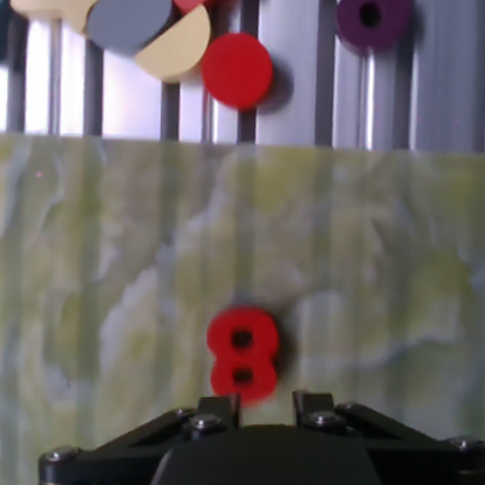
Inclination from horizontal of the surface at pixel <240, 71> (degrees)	4
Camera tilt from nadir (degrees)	5
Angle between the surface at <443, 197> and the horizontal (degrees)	0
